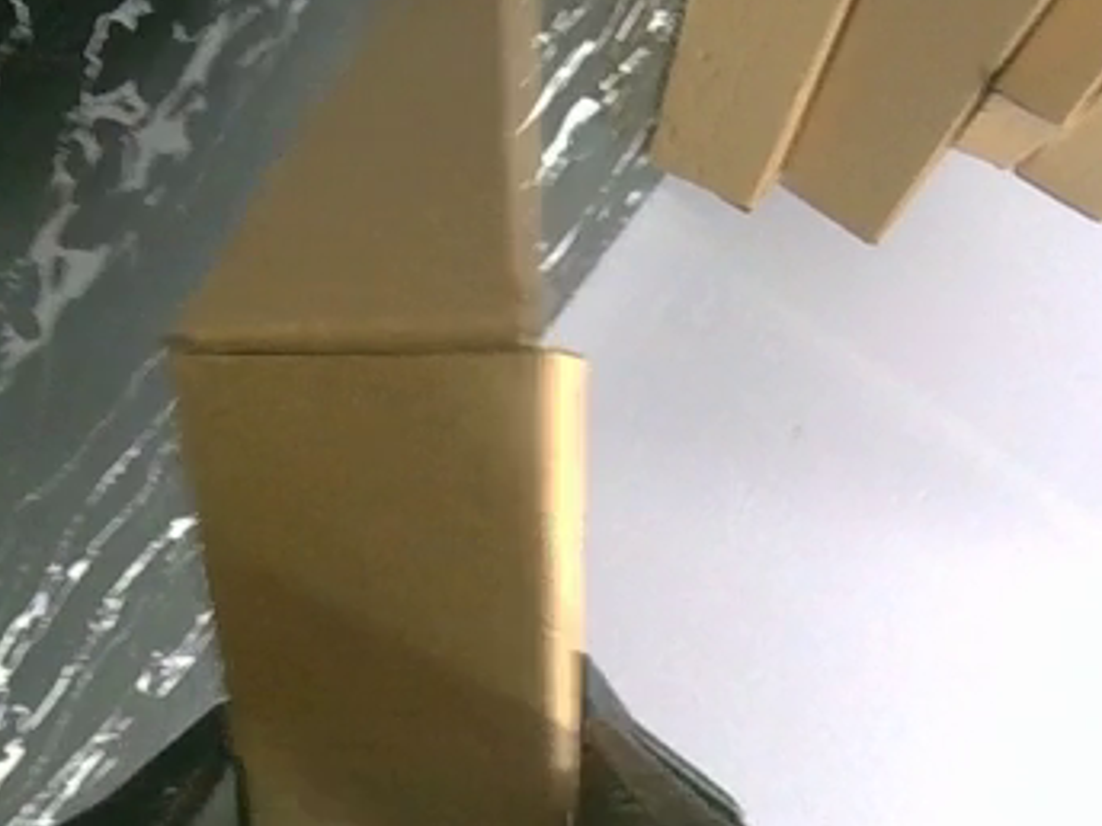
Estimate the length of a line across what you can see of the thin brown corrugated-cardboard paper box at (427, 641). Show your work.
Real span ~ 3.2 cm
Endpoints: (225, 665), (581, 623)
Span in pixels = sqrt((581 - 225)**2 + (665 - 623)**2) = 358 px
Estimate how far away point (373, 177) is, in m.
0.130
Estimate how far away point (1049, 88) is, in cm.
46.7
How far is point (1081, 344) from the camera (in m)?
0.770
